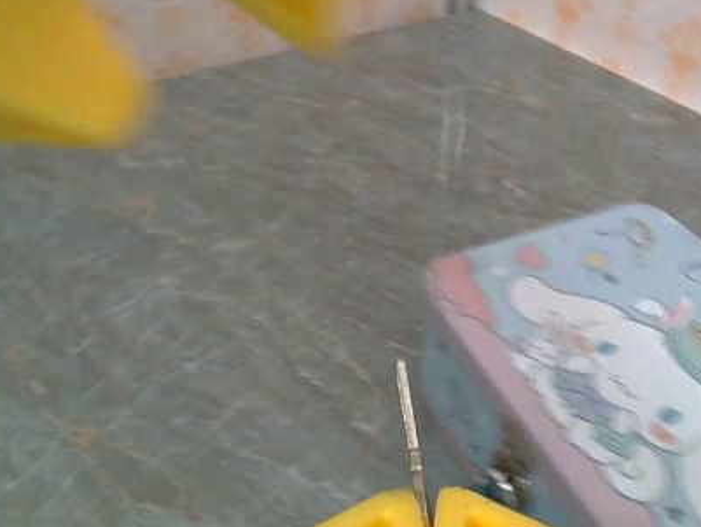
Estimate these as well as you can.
Q: Kindly provide the distance between the tin at (689,398) and the padlock at (506,477). Give it in metres.
A: about 0.07 m
Q: Is the camera closer to the surface at (640,58) than to the tin at (689,398)?
A: no
Q: Given 0.2 m, is the surface at (647,289) nearer the camera than that?
A: no
Q: Check: the padlock at (506,477) nearer than 0.1 m to camera?
A: no
Q: Is the surface at (165,84) located more distant from the camera compared to the surface at (534,363)?
A: yes
Q: what is distance of the surface at (579,97) to the camera
Give it in metres.
A: about 0.57 m
Q: Please tell me the depth of the surface at (621,293) as seen from the camera. Give it in metres.
A: about 0.27 m
Q: How far away from the viewer does the surface at (63,435) sit? Give it in metres.
A: about 0.32 m
